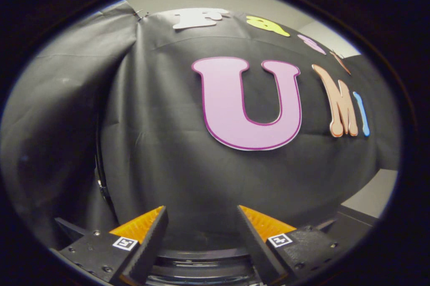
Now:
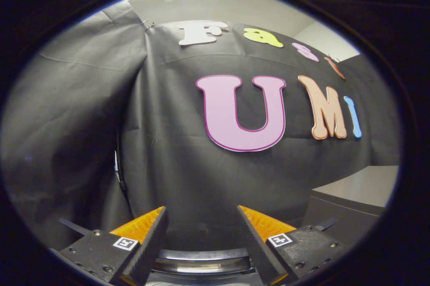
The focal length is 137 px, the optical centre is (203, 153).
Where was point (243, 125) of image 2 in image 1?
[251, 117]
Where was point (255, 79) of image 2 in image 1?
[265, 63]
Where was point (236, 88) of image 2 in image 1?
[242, 72]
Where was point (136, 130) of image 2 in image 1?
[116, 125]
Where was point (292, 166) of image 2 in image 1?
[306, 168]
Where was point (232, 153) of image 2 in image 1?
[238, 152]
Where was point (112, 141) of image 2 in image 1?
[90, 141]
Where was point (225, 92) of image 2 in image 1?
[229, 76]
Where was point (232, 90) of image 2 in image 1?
[238, 74]
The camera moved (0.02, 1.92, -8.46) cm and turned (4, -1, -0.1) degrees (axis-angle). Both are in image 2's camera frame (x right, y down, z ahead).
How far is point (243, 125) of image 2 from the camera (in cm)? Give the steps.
In image 1: (251, 117)
Lens distortion: too large to triangulate
Estimated depth ~ 37.7 cm
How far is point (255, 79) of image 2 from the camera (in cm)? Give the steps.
In image 1: (265, 63)
Lens distortion: too large to triangulate
Estimated depth ~ 36.4 cm
